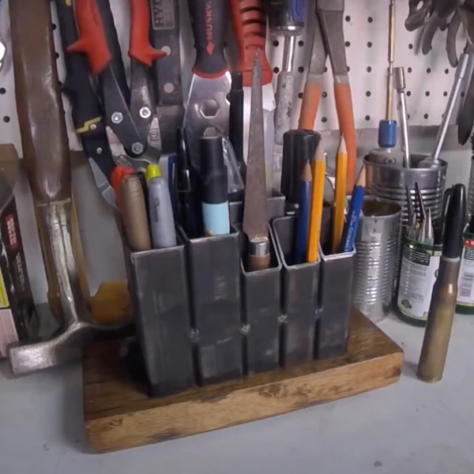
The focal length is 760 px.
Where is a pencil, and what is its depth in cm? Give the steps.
Location: (316, 203)
Opposite edges: (311, 260), (321, 138)
Size in the image = √((321 − 311)² + (260 − 138)²) = 122 px
Real size ≈ 8.2 cm
Distance = focal length × real size ÷ size in the image = 760 × 8.2 ÷ 122 = 51.1 cm
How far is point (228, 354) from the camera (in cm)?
53.3
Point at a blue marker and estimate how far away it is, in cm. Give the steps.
Location: (214, 187)
Opposite edges: (211, 137), (217, 235)
Size in the image = √((217 − 211)² + (235 − 137)²) = 98 px
Real size ≈ 6.3 cm
Distance = focal length × real size ÷ size in the image = 760 × 6.3 ÷ 98 = 48.9 cm
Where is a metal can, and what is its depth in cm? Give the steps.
Location: (376, 257)
Opposite edges: (371, 319), (381, 199)
Size in the image = √((381 − 371)² + (319 − 199)²) = 120 px
Real size ≈ 10.0 cm
Distance = focal length × real size ÷ size in the image = 760 × 10.0 ÷ 120 = 63.3 cm
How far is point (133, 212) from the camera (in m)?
0.480
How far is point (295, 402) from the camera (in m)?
0.543
